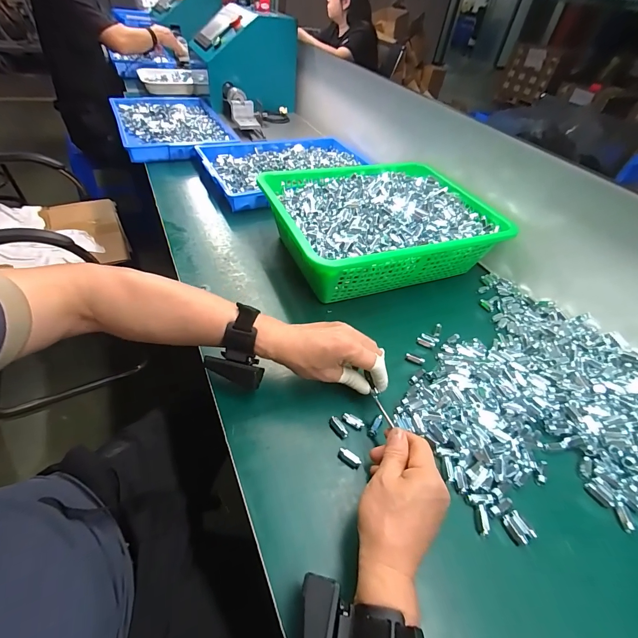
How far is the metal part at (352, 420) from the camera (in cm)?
41.7
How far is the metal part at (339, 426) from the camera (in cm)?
40.6
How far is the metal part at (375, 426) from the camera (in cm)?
41.2
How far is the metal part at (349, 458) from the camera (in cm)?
38.1
